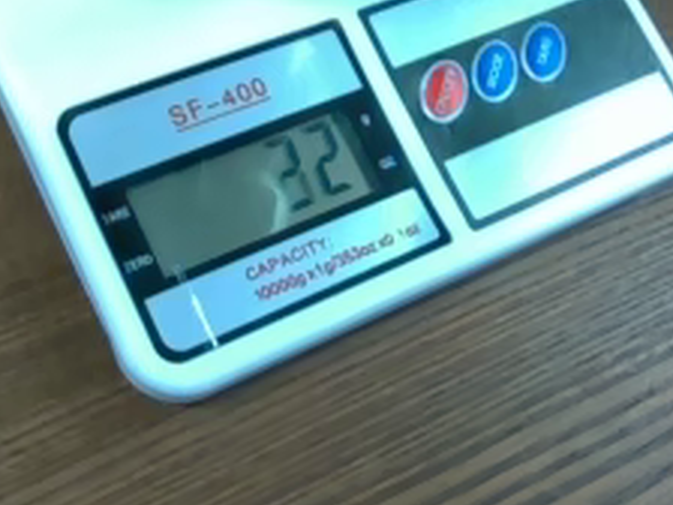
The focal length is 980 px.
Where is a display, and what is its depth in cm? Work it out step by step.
Location: (256, 190)
Edges: (145, 236), (360, 150)
Size in the image = √((360 - 145)² + (236 - 150)²) = 232 px
Real size ≈ 5.0 cm
Distance = focal length × real size / size in the image = 980 × 5.0 / 232 = 21.1 cm
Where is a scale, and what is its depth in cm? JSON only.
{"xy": [338, 85], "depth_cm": 21.3}
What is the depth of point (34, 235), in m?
0.212
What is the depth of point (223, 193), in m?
0.200
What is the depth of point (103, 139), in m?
0.198
